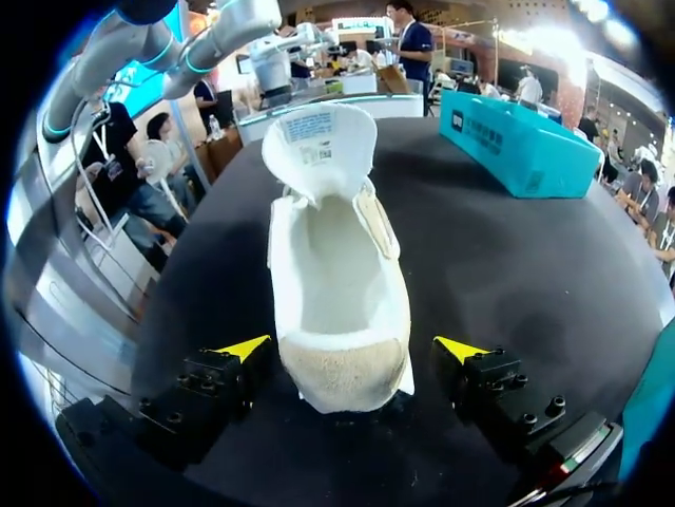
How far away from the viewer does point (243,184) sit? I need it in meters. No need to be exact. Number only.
0.44
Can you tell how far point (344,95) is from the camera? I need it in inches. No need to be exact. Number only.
41
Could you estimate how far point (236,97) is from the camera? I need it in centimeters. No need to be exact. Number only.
309
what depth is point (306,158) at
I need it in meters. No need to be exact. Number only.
0.15
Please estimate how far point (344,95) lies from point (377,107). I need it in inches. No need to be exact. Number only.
8
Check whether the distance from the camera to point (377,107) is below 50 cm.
Nope
